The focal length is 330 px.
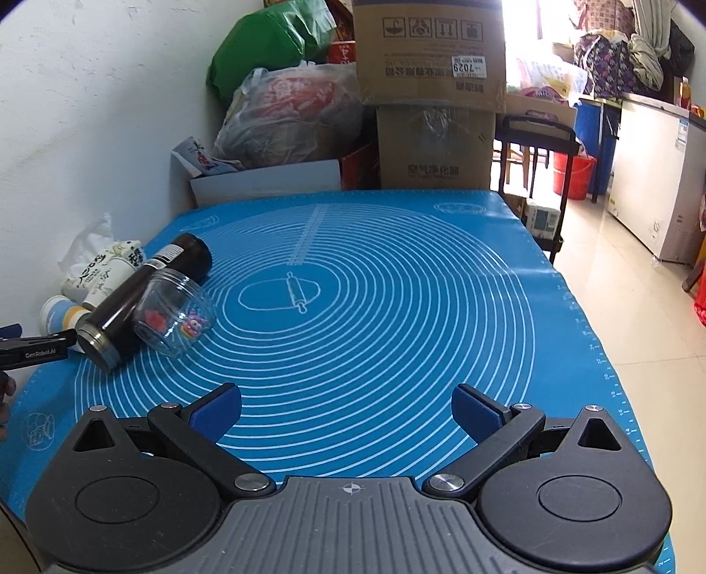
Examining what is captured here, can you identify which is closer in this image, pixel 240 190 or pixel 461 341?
pixel 461 341

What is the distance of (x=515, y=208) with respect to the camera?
684 millimetres

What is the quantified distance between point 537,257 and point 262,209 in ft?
1.569

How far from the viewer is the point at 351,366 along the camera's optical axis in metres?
0.274

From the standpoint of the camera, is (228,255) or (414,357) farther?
(228,255)

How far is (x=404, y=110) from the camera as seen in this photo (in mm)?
555

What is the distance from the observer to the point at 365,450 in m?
0.211

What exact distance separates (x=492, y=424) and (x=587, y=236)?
1749 mm

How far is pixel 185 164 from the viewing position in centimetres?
65.0

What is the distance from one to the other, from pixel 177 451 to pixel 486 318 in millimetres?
294

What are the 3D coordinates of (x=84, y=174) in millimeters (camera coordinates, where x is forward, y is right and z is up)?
(379, -449, 228)

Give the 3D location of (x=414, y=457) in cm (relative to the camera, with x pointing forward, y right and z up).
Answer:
(20.3, 4.1, -9.8)

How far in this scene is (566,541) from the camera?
3.6cm

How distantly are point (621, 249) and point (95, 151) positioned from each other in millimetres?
1977

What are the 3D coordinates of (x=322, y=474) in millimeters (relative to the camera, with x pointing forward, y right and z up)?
(199, -21, -108)

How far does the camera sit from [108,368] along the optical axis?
0.263m

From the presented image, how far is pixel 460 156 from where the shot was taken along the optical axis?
0.593 m

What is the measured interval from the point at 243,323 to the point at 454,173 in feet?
1.708

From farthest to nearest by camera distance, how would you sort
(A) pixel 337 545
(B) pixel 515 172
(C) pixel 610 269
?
(B) pixel 515 172 > (C) pixel 610 269 > (A) pixel 337 545

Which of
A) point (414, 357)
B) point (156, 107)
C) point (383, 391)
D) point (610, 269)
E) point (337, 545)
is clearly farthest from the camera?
point (610, 269)

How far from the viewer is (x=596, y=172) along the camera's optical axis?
1.594 m

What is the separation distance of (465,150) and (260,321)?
52.4 centimetres

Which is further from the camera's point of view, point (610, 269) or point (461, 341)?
point (610, 269)
